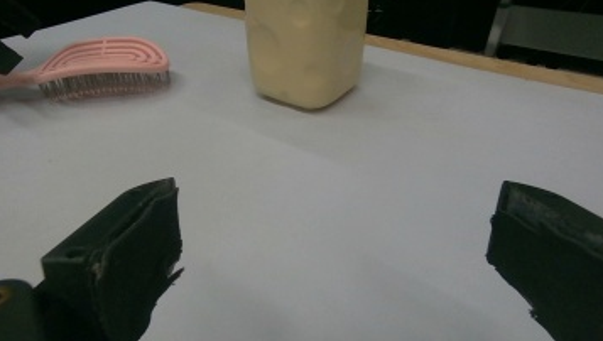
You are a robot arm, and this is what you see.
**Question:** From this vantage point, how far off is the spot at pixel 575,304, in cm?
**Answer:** 6.6 cm.

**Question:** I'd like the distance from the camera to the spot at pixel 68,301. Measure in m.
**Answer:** 0.060 m.

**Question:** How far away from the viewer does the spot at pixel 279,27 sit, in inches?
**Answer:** I'd say 11.0 in.

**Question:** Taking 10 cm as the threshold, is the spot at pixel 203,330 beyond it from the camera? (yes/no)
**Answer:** Yes.

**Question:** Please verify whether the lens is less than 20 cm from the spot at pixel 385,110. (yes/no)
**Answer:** No.

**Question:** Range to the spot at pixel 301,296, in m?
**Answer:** I'd say 0.175 m.

